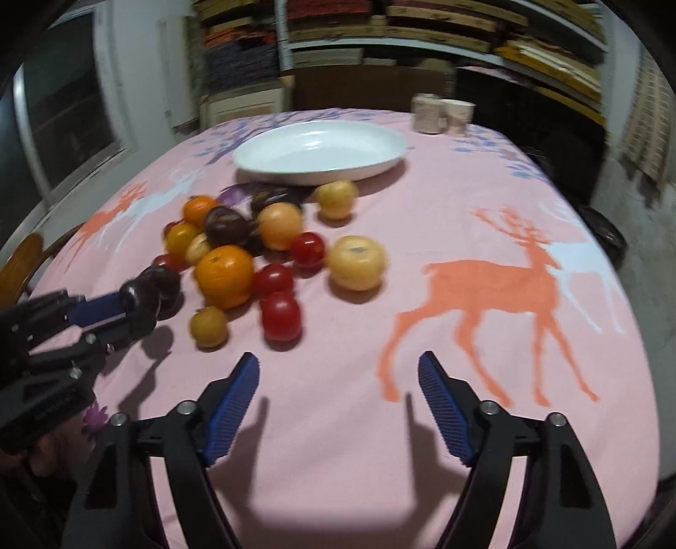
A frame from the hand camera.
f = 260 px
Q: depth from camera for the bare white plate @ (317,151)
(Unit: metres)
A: About 0.38 metres
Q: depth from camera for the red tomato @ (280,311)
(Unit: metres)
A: About 0.15 metres
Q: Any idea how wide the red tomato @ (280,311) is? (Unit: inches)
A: About 1 inch
